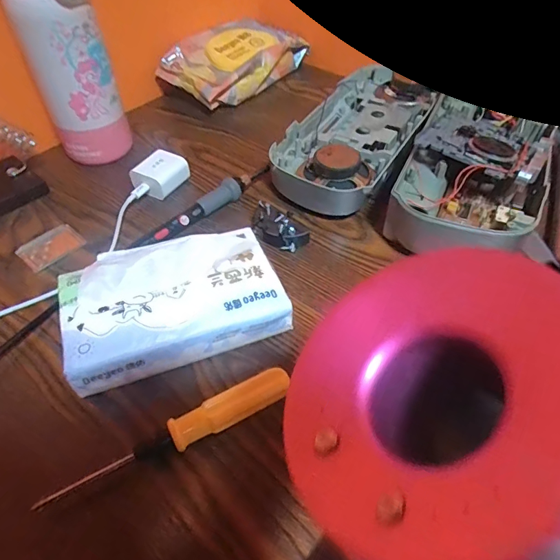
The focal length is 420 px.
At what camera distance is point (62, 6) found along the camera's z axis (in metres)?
0.34

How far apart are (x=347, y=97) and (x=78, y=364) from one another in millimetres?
431

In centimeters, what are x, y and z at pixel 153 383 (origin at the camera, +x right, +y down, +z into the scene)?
(-8.8, 7.2, 29.4)

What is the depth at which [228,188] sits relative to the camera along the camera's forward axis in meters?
0.40

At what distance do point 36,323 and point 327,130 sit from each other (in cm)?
35.9

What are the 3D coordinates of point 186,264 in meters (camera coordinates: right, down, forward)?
(-0.069, -0.011, 0.311)

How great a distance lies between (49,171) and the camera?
0.43m

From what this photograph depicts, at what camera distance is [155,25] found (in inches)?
19.76

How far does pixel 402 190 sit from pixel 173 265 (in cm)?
21.1

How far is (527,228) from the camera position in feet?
1.05

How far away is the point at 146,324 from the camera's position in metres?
0.28

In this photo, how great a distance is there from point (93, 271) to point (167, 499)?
16.6 centimetres

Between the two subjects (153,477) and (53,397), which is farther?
(53,397)

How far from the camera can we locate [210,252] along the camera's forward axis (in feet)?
1.05

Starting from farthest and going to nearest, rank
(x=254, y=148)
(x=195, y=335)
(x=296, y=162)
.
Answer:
1. (x=254, y=148)
2. (x=296, y=162)
3. (x=195, y=335)

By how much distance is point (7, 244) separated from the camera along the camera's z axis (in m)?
0.38

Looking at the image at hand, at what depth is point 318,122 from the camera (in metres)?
0.47

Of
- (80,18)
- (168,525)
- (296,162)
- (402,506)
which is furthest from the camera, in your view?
(296,162)

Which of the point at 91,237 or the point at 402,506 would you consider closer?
the point at 402,506

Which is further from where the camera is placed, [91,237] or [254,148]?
[254,148]

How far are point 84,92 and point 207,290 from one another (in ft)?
0.78

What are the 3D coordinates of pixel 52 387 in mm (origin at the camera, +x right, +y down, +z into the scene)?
(-158, 75, 294)

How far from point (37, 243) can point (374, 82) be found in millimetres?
429
